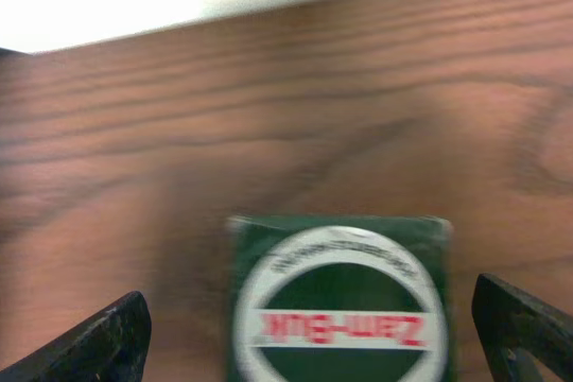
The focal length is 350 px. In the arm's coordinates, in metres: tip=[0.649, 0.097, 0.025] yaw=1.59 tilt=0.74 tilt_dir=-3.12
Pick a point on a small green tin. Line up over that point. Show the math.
Small green tin: at (339, 304)
Spot straight below the gripper: (300, 315)
Gap right in the image ≈ 0.011 m
Gap up in the image ≈ 0.004 m
Image right, in the arm's axes = (cos(yaw), sin(yaw)) = (cos(1.59), sin(1.59)) = (-0.019, 1.000)
Image up, in the arm's axes = (-sin(yaw), cos(yaw)) = (-1.000, -0.019)
Move = gap right × image right + gap up × image up = 0.011 × (-0.019, 1.000) + 0.004 × (-1.000, -0.019) = (-0.004, 0.011) m
Target = tip + move = (0.649, 0.097) + (-0.004, 0.011) = (0.645, 0.108) m
Length of the move = √((-0.004)² + 0.011²) = 0.012 m
Lined up already (within 0.02 m)? 0.012 < 0.02, so yes
